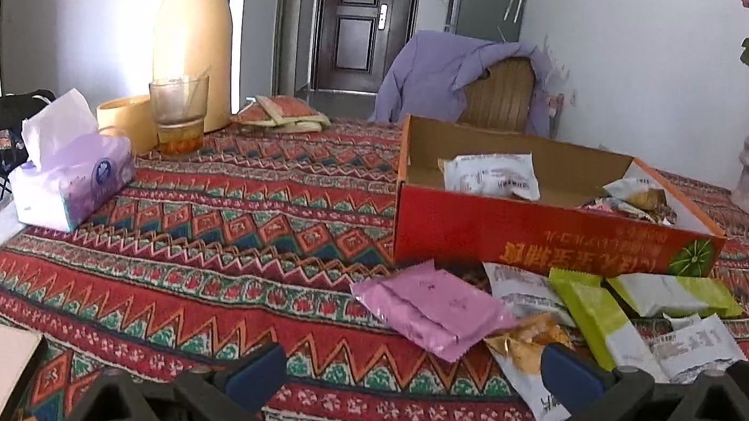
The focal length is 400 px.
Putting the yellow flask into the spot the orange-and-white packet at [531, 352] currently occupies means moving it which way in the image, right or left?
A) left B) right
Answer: B) right
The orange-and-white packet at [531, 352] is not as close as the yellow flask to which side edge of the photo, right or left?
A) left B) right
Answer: A) left
